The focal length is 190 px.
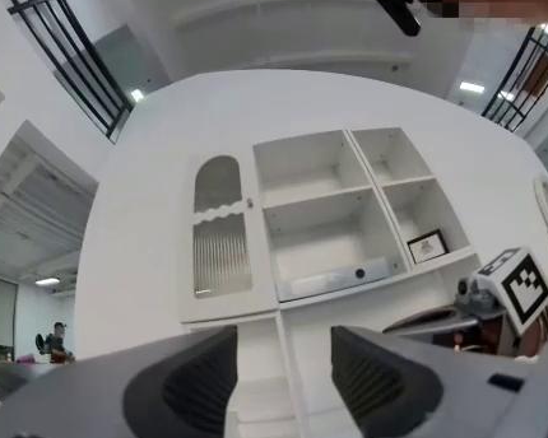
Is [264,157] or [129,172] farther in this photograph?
[129,172]

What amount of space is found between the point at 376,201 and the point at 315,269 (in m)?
0.36

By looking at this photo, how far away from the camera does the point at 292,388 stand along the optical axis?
38.7 centimetres

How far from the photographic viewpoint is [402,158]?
78.8 cm

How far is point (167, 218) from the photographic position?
0.97m

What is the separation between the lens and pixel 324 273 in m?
0.50

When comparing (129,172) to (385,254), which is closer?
(385,254)

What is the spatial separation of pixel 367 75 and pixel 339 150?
5.05 meters

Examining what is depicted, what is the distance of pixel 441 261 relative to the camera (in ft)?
1.54

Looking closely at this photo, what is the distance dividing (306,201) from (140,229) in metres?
0.92

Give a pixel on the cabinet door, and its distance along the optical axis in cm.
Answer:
[219,233], 60.0 cm

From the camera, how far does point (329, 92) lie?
4.413 feet

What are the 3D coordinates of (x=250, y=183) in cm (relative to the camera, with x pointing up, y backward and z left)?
(12.3, -66.8, 8.3)

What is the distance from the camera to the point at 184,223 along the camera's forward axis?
25.14 inches

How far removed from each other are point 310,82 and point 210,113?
2.864ft

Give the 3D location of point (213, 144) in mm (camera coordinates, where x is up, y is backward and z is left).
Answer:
(482, -1190, 392)

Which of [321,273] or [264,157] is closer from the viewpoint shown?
[321,273]

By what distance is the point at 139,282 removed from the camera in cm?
82.9
